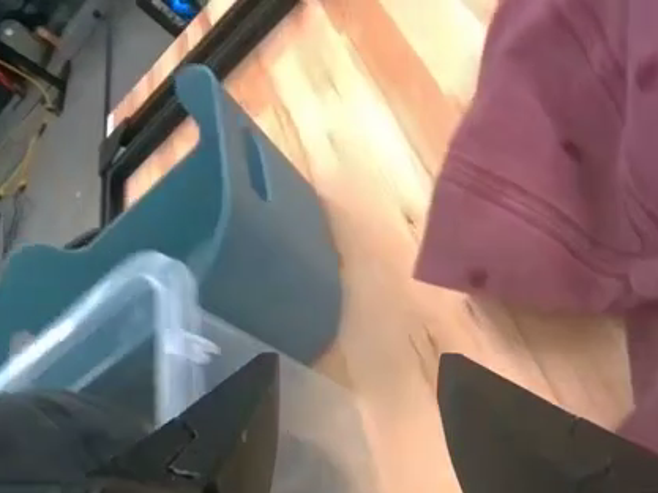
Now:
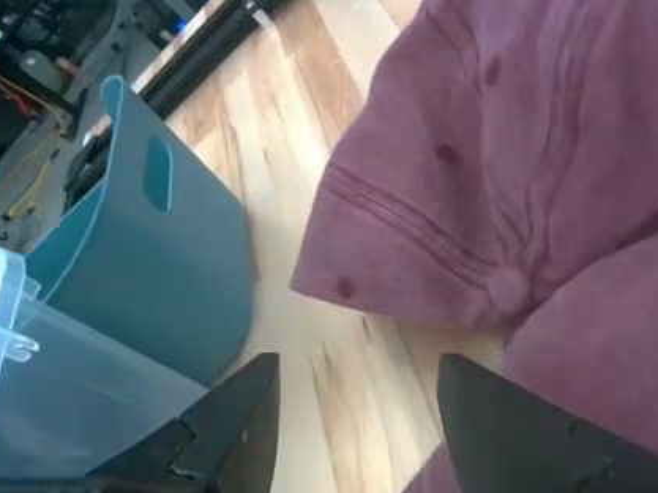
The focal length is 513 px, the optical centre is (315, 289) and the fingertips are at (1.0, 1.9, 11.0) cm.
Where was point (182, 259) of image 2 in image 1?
[289, 250]
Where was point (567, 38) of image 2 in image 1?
out of view
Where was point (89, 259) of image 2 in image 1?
[224, 257]
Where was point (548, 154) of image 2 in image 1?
out of view
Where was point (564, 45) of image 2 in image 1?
out of view
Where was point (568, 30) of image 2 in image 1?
out of view
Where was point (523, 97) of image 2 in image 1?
out of view
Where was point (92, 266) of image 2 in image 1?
[227, 263]
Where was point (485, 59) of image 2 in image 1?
[634, 60]
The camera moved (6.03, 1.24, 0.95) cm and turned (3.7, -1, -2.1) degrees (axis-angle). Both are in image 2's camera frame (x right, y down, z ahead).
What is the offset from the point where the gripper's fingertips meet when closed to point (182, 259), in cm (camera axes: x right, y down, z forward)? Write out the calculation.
Match in image 1: (289, 250)
Lens distortion: small
Corrected for the turn = (289, 250) rotated by (-3.7, 1, 2.1) degrees = (299, 282)
Disparity in x = 299 - 182 = 117 px
Pixels from centre = 299 - 315 = -16 px
Depth = (focal length * move right - pixels from centre * move ahead) / disparity = (513 * 6.03 - (-16) * 0.95) / 117 = (3093.39 - (-15.2)) / 117 = 3108.59 / 117 = 26.6 cm
Right of the camera = (x - centre x) * depth / focal length = (182 - 315) * 26.6 / 513 = -6.9 cm
Down from the camera = (y - centre y) * depth / focal length = (259 - 289) * 26.6 / 513 = -1.6 cm
Offset = (right, down, depth) - fingertips = (-6.9, -1.6, 26.6) - (1.0, 1.9, 11.0) = (-7.9, -3.5, 15.6) cm
Between the fingers? no
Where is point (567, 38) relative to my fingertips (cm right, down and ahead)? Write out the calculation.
Match in image 1: out of view, so can't triangulate
Depth ≈ 13.8 cm
Right of the camera = (x - centre x) * depth / focal length = (567 - 315) * 13.8 / 513 = 6.8 cm
Down from the camera = (y - centre y) * depth / focal length = (38 - 289) * 13.8 / 513 = -6.8 cm
Offset = (right, down, depth) - fingertips = (6.8, -6.8, 13.8) - (1.0, 1.9, 11.0) = (5.8, -8.7, 2.8) cm
Between the fingers? no
